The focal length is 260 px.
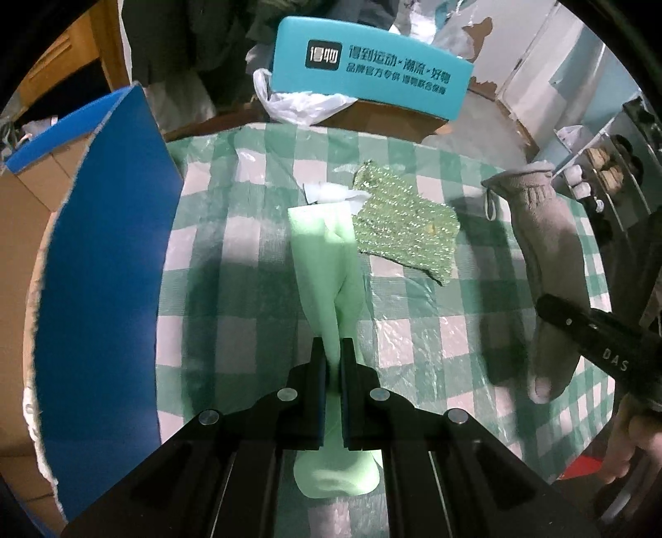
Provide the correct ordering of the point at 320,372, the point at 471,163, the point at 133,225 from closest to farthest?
the point at 320,372 < the point at 133,225 < the point at 471,163

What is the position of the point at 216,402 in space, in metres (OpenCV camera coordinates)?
(-0.070, 0.077, 0.133)

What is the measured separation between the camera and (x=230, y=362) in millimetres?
142

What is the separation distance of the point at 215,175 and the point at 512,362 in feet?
1.071

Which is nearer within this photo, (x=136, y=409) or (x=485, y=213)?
(x=136, y=409)

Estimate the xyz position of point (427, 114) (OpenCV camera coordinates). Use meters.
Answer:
(0.182, -0.305, 0.372)

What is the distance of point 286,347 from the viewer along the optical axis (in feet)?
0.521

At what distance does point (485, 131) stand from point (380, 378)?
4.405 feet

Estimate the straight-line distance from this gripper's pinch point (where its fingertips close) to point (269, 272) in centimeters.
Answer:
6.8

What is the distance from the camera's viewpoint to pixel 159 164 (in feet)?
0.457

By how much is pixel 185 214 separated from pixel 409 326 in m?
0.201

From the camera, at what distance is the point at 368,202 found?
19.8 cm

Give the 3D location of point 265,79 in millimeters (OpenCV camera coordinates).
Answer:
(-103, -319, 304)

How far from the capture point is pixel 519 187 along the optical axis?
138 mm

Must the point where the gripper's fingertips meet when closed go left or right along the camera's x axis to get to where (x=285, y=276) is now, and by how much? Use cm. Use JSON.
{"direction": "left", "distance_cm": 3.0}

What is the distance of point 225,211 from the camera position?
0.563 ft

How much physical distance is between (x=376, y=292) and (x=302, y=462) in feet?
0.424

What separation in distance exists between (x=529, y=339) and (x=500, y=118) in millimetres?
1603

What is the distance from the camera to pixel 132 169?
105mm

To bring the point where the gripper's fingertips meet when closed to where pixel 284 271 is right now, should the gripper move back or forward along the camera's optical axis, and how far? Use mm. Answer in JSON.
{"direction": "forward", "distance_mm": 43}

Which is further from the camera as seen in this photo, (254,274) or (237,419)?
(254,274)

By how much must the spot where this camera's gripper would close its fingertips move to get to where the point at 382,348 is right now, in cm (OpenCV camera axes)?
(3.9, 1.6, 4.7)

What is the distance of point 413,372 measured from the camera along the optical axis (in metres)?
0.177

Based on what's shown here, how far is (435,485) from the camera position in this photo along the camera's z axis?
4.0cm

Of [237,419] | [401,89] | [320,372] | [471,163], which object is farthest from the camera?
[401,89]

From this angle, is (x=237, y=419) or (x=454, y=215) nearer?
(x=237, y=419)

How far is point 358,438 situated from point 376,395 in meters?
0.017
